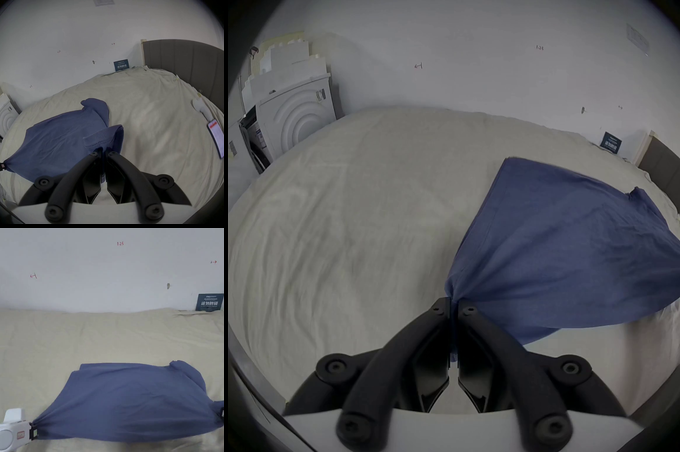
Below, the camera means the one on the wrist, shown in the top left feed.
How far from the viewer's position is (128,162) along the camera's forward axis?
0.224ft

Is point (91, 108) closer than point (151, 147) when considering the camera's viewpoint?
No

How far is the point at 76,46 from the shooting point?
2.207ft

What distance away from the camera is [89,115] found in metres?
0.327

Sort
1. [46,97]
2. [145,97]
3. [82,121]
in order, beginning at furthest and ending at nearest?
[46,97] → [145,97] → [82,121]

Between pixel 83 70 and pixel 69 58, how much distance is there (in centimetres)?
22.6

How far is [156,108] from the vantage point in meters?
0.311

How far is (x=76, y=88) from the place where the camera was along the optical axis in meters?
0.730

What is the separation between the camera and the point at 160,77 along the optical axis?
0.481m

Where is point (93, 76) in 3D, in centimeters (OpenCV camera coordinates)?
(-22.5, -43.2, 92.8)

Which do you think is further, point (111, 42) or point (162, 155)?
point (111, 42)

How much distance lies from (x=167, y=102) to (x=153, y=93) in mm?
92

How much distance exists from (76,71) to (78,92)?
0.395 m

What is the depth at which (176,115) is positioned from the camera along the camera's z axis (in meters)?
0.261

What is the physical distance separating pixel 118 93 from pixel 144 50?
0.690 m

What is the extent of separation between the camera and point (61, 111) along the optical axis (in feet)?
1.495

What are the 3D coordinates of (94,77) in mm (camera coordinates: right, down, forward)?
(-200, -400, 894)

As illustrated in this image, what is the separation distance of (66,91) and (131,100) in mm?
714

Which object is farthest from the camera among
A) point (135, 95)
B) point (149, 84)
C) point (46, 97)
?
point (46, 97)

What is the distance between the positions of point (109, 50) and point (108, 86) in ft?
1.778

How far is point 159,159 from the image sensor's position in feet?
0.599

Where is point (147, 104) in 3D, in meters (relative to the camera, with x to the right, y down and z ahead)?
(0.155, -0.033, 0.337)
